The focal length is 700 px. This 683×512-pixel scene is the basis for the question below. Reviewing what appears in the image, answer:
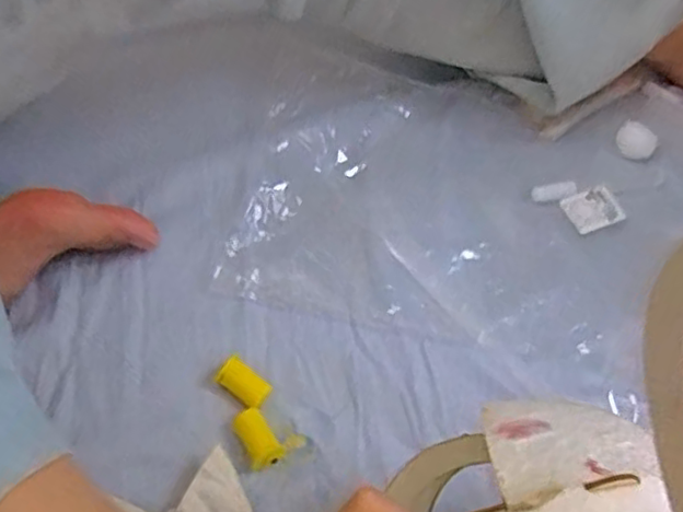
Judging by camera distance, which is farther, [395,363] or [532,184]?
[532,184]

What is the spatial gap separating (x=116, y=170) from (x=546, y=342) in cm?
32.7

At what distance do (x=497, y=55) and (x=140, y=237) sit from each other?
0.949 ft

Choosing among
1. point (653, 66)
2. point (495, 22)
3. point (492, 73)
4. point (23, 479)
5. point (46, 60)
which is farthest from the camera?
point (653, 66)

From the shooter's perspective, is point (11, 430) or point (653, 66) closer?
point (11, 430)

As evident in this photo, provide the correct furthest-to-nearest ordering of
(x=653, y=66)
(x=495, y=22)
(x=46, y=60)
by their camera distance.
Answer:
1. (x=653, y=66)
2. (x=495, y=22)
3. (x=46, y=60)

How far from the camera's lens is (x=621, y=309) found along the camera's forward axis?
467mm

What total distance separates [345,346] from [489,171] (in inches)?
7.07

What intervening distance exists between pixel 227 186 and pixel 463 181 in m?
0.173

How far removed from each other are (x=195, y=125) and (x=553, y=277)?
28.4cm

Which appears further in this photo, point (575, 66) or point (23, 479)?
point (575, 66)

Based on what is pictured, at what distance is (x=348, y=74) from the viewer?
0.550 meters

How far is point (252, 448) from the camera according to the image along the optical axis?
1.307 ft

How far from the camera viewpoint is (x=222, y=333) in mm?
444

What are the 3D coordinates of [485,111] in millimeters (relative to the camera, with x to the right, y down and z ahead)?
(113, -115, 563)

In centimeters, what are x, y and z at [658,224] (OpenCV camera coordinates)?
(22.7, -2.2, 51.7)

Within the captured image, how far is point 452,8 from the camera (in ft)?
1.593

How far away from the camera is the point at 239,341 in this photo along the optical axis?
44.1cm

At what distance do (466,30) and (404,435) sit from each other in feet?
0.936

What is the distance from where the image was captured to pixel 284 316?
17.89 inches

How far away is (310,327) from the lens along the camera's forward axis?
0.454 m

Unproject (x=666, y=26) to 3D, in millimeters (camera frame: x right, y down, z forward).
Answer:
(239, -169, 532)

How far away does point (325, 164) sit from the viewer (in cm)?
50.4
